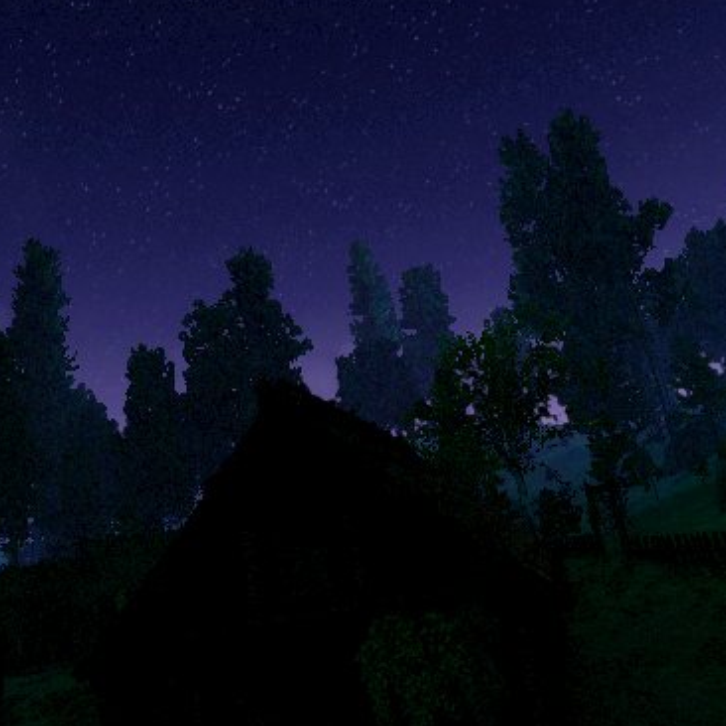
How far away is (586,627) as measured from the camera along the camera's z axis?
77.1 ft

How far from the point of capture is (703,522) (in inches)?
1734

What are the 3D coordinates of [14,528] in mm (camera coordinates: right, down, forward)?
(-43558, 20860, 82252)

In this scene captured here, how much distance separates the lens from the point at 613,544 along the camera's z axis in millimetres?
53325

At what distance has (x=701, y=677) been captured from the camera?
16.0 metres

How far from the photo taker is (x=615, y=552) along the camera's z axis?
33.3 metres

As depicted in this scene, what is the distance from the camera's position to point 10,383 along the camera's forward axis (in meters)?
81.1

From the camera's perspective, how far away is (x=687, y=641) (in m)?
19.3

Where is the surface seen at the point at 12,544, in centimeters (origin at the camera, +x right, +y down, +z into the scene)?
(-4340, 2264, 8151)

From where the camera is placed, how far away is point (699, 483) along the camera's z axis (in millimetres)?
67181

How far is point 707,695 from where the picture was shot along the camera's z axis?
47.6 feet
